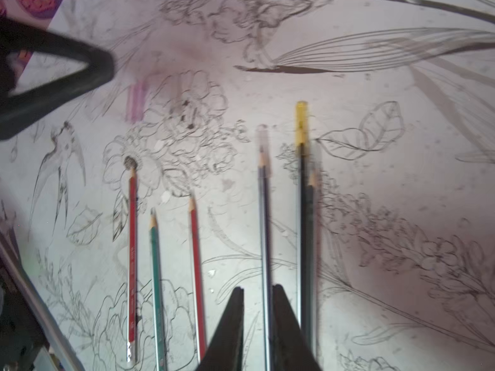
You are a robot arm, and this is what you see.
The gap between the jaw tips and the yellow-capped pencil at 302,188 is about 10.2 cm.
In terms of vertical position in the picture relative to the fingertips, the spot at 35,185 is further up.
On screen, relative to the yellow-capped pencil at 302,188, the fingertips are lower.
